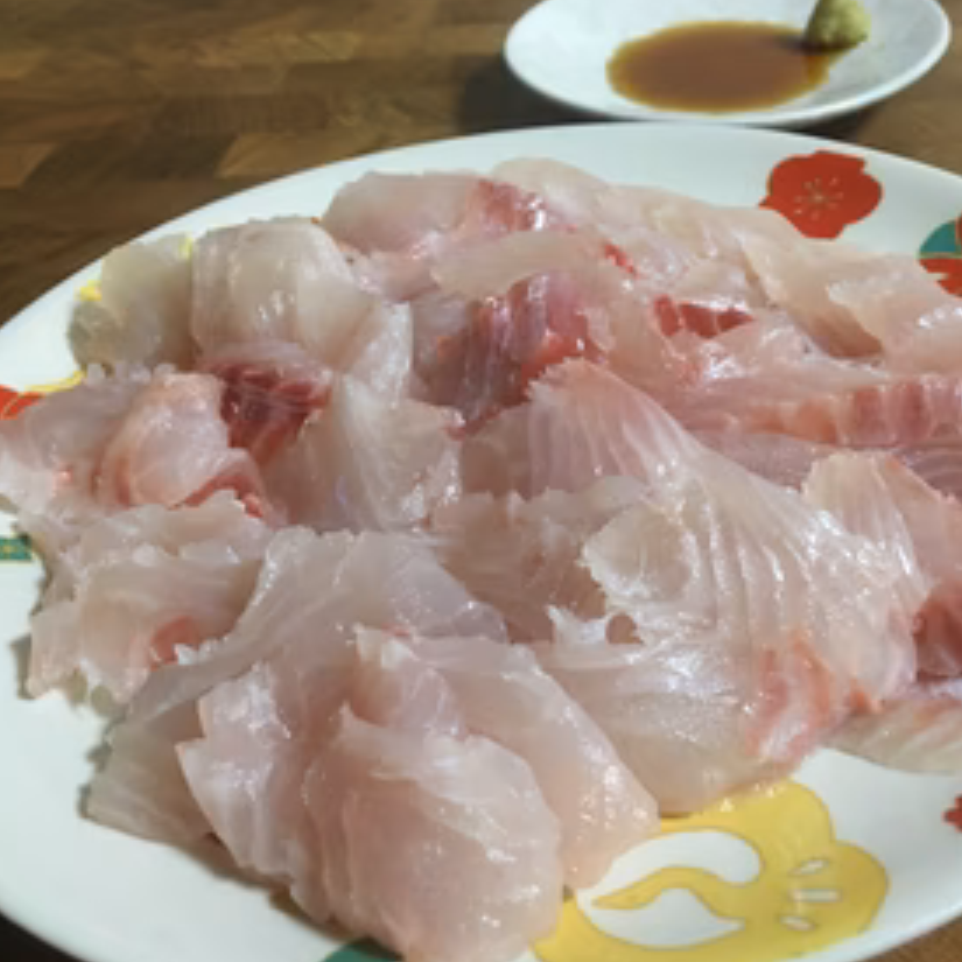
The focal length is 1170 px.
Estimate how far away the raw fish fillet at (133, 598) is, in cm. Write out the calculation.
Endpoints: (42, 531), (272, 531)
Actual size ≈ 3.9 cm
Size in the image = 272 - 42 = 230 px
Distance = focal length * actual size / size in the image = 1170 * 3.9 / 230 = 19.8 cm
